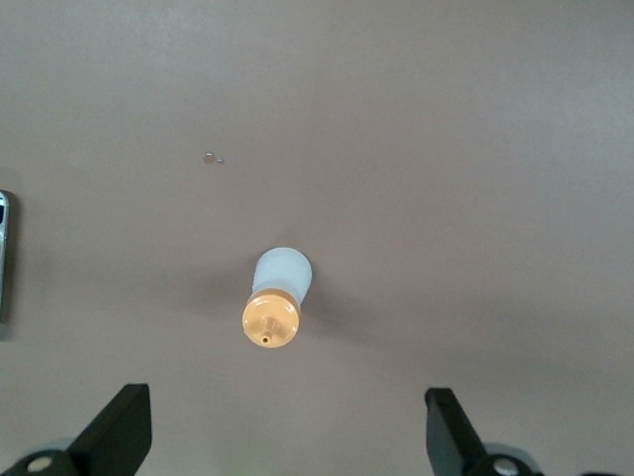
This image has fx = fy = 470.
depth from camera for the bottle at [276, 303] 439 mm
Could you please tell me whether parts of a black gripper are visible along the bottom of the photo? Yes, they are.
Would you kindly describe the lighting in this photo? The lighting is soft and fairly dim, with faint shadows on the surface.
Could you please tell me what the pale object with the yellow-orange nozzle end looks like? A small squeeze bottle
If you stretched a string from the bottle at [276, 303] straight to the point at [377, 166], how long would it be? 223 mm
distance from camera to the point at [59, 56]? 558 mm
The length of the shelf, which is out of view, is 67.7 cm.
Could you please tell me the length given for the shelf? The shelf's length is given as 67.7 cm.
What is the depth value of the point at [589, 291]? 585 mm
